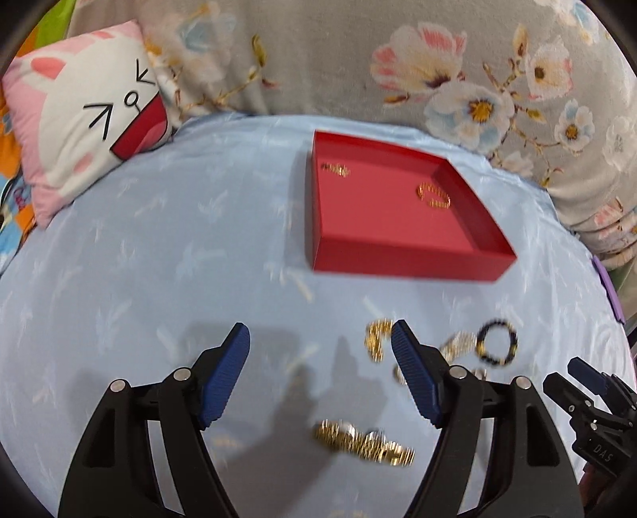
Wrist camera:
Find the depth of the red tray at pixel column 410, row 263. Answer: 0.218 m.
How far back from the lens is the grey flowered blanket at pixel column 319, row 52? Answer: 0.337 m.
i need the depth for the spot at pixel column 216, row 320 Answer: 0.177 m.
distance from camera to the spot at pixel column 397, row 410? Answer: 0.149 m.
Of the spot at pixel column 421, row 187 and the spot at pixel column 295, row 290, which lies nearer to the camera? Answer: The spot at pixel column 295, row 290.
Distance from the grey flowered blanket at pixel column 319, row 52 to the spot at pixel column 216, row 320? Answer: 0.469 m.
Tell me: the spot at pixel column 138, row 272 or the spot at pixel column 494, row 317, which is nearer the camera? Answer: The spot at pixel column 138, row 272.
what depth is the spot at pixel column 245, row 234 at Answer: 0.244 m.
